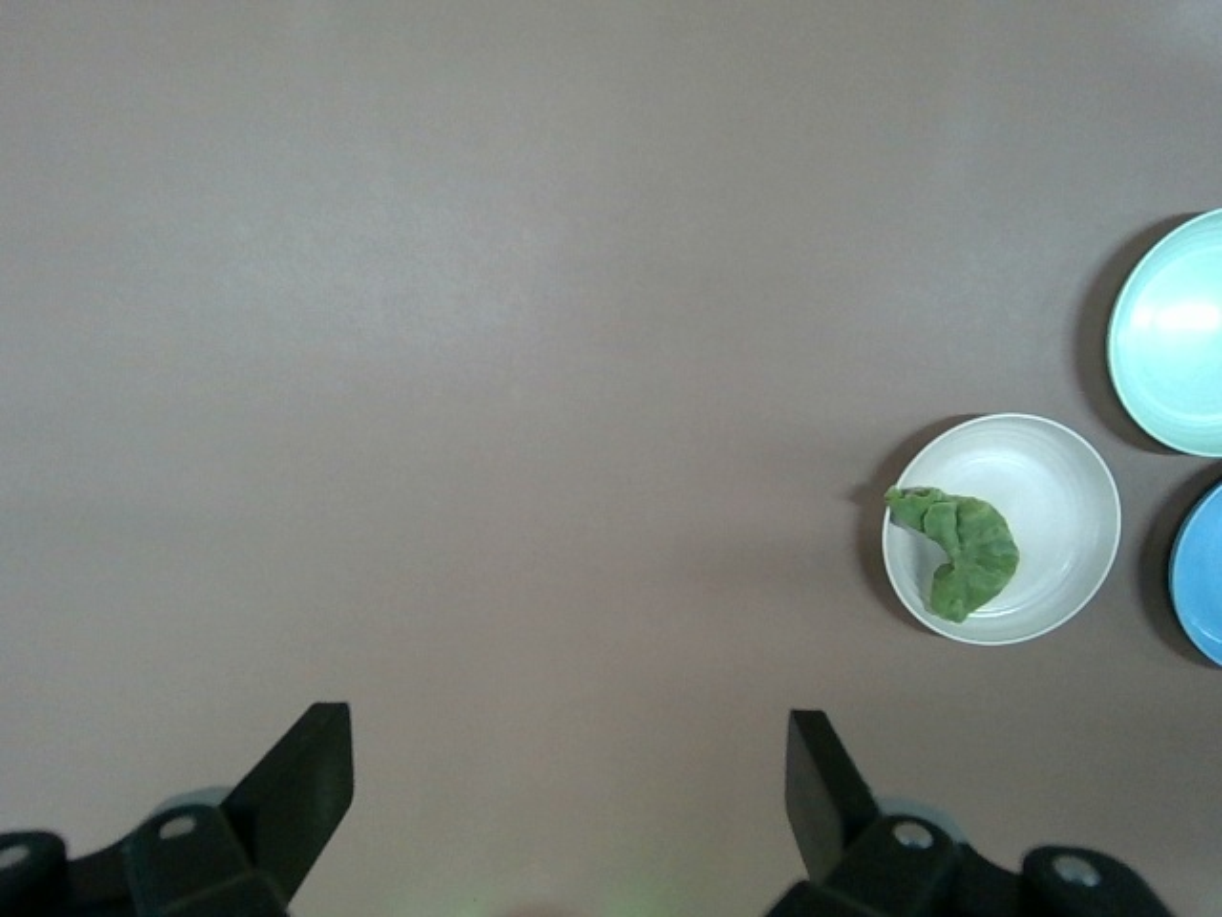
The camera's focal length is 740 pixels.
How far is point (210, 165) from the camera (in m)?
0.60
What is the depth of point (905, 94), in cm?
58.2
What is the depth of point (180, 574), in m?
0.65
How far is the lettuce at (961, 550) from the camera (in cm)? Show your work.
True span ≈ 10.9 cm
Edges: (934, 488), (984, 602)
Apparent span = √((984 - 934)² + (602 - 488)²) = 124 px
Depth = focal length × true span / apparent span = 740 × 10.9 / 124 = 65.0 cm
